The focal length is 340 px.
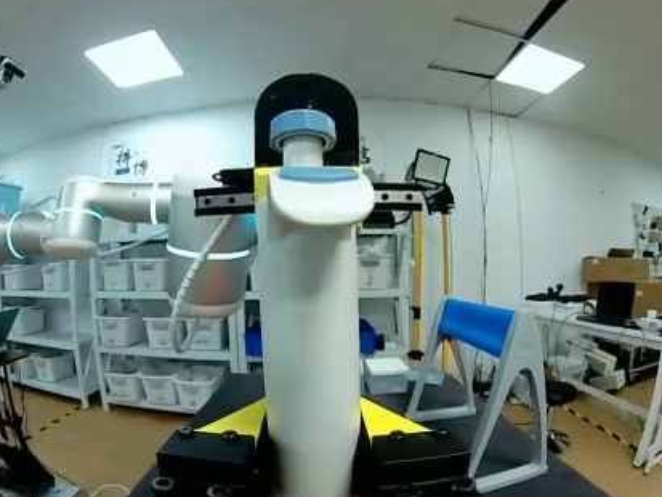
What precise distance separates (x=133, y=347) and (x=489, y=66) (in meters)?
3.461

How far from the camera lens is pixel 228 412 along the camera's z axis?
68.8 centimetres

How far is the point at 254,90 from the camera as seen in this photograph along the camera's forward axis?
8.670ft

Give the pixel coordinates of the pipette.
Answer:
(313, 305)

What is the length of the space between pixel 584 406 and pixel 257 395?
8.588ft

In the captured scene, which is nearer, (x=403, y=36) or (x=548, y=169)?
(x=403, y=36)

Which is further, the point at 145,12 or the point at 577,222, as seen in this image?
the point at 577,222

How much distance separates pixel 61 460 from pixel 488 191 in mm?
3853

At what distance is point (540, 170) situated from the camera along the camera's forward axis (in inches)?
113.87

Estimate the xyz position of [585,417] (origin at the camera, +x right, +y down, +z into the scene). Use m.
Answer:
(1.907, 1.175, 1.722)

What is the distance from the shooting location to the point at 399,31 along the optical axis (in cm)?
187.7

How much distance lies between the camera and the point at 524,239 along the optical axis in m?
2.817

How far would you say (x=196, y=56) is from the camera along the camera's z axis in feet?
6.728

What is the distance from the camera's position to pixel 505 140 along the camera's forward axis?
9.513 ft

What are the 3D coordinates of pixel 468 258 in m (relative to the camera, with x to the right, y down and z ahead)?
(1.191, 0.072, 2.755)

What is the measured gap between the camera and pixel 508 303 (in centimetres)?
275.5

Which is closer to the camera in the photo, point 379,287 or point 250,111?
point 379,287

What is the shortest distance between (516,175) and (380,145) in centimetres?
137.1
